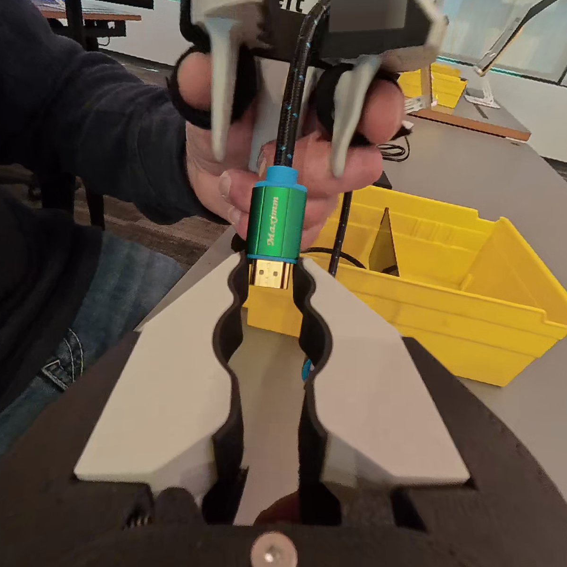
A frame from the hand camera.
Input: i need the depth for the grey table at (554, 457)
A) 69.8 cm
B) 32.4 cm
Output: B) 32.4 cm
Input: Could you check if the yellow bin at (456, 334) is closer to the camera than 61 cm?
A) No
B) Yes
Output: B) Yes
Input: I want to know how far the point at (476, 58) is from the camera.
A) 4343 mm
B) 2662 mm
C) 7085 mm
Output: A) 4343 mm
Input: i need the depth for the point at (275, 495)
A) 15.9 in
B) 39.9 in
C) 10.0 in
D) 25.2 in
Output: C) 10.0 in
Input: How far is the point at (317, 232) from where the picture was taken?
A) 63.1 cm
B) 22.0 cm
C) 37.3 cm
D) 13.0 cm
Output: B) 22.0 cm
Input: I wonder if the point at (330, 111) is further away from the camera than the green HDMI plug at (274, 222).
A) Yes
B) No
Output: A) Yes
